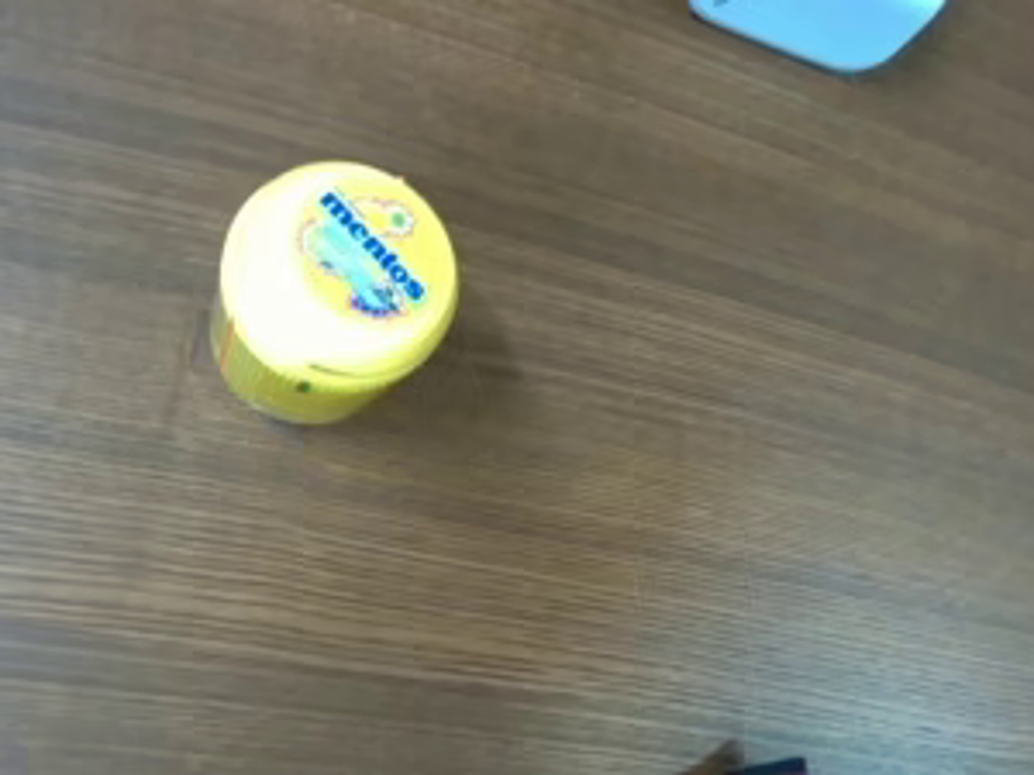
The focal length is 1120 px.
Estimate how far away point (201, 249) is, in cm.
34.9
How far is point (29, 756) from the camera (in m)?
0.317
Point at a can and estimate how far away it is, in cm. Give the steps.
Pixel: (339, 260)
Edges: (218, 292), (456, 292)
Size in pixels = 456 - 218 = 238 px
True size ≈ 5.7 cm
Depth = focal length · true size / size in pixels = 1120 · 5.7 / 238 = 26.8 cm
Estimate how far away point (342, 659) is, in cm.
35.4
